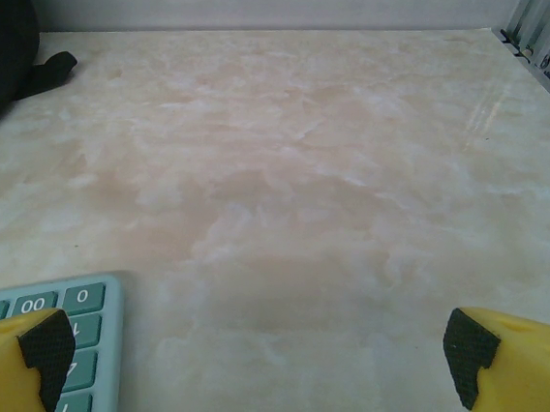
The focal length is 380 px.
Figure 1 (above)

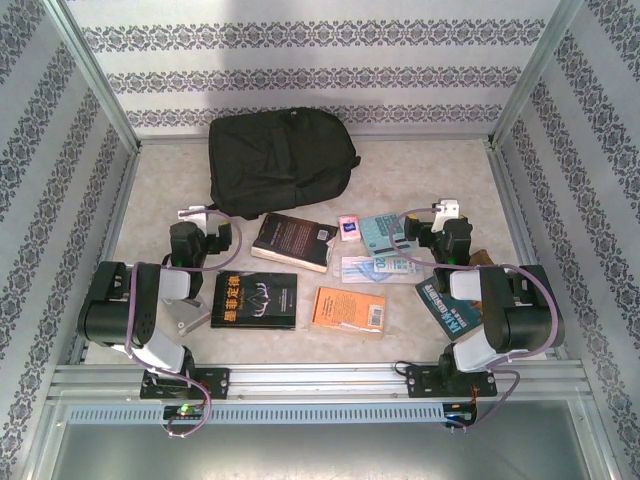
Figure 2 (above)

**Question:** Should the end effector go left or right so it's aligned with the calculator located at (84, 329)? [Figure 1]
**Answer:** left

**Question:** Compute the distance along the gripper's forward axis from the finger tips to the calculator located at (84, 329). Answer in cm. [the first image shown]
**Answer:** ~5.0 cm

